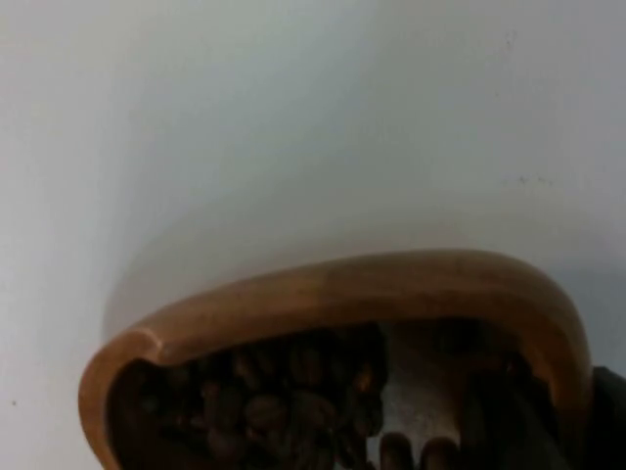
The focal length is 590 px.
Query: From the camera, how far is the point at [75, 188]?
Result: 12.3 cm
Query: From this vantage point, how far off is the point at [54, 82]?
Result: 11.9 cm
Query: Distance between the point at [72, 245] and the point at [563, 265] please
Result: 10.3 cm
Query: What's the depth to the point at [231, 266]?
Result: 12.6 cm
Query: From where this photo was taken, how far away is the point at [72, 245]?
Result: 12.6 cm
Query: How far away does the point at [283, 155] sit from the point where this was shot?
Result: 12.1 cm
